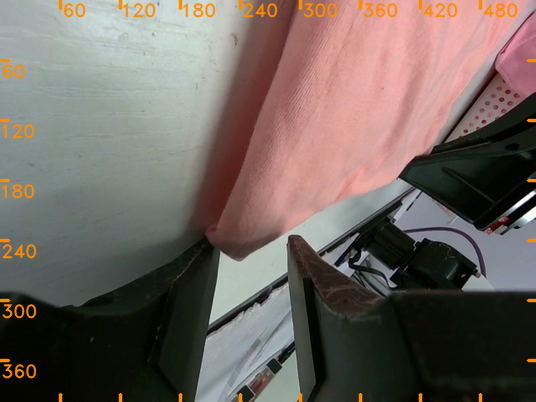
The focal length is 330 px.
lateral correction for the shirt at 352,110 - right by 4.0cm
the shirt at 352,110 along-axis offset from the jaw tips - 2.8cm
